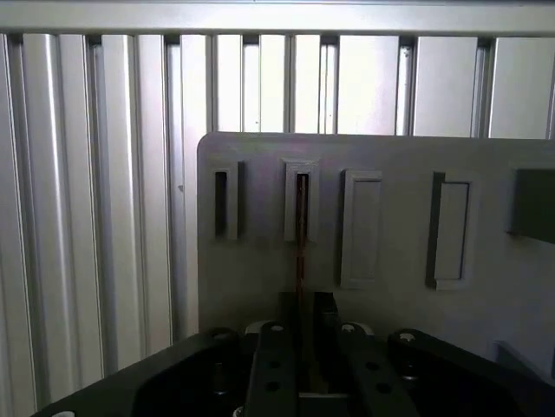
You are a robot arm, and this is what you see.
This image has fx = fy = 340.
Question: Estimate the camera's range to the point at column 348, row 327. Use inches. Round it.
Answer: 5 inches

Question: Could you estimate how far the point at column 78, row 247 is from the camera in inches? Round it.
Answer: 7 inches

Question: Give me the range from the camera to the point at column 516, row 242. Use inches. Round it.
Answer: 7 inches

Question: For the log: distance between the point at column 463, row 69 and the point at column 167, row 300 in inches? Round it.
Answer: 8 inches

